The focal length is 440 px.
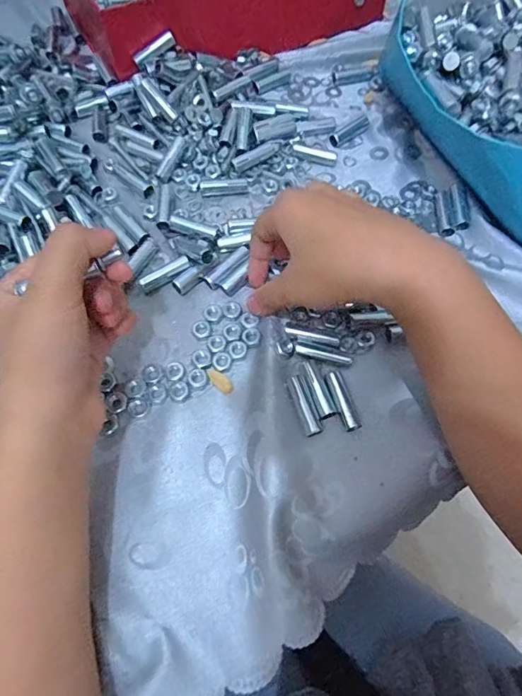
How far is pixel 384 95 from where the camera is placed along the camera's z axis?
1.395 ft

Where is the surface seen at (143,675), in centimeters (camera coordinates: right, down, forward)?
(-6.0, 16.8, 22.8)

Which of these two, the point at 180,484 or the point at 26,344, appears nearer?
the point at 26,344

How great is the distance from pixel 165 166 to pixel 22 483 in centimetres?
27.8

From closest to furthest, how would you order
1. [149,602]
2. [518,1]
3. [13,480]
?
[13,480] < [149,602] < [518,1]

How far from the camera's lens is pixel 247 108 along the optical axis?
1.258 feet

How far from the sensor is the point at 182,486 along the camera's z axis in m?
0.266

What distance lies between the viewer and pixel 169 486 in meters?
0.265

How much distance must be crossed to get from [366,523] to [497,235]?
24.0 cm

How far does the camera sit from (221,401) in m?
0.289

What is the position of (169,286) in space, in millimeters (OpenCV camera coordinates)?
(-68, -46, 329)

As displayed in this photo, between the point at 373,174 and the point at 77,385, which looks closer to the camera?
the point at 77,385

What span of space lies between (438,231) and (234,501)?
0.850 ft

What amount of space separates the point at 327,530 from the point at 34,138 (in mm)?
372

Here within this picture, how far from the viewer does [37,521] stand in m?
0.195

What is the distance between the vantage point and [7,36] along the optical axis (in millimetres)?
442

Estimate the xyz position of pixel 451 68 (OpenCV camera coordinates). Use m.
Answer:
(0.138, -0.203, 0.322)

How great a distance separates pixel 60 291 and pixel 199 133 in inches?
9.53

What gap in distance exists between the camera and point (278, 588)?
0.238m

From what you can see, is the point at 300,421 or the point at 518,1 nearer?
the point at 300,421

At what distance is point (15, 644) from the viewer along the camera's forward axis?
183 millimetres

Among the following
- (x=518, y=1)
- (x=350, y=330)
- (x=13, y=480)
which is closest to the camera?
(x=13, y=480)

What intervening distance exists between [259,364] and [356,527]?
116 millimetres
